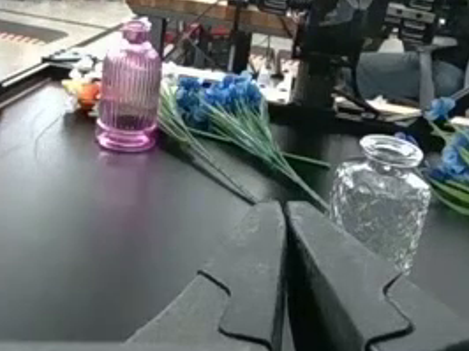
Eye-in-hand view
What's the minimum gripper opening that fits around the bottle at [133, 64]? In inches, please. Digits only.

2.3

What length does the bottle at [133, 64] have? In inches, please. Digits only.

5.4

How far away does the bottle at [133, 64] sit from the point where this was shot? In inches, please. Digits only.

22.8

